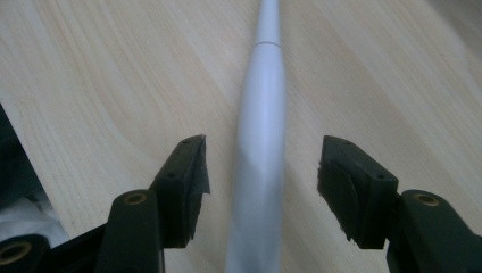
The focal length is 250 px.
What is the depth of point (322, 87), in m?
0.147
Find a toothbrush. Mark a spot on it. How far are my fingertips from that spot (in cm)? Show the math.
Where the fingertips would meet: pixel (260, 150), depth ≈ 11.2 cm
Toothbrush: pixel (255, 229), depth ≈ 11.7 cm
Forward = object depth - fingertip depth = 11.7 - 11.2 = 0.5 cm
Right of the fingertips ≈ -0.2 cm
Down from the fingertips ≈ 3.8 cm
Distance = √(forward² + right² + down²) = √(0.5² + (-0.2)² + 3.8²) = 3.8 cm
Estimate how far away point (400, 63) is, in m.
0.150
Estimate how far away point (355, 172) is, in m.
0.075
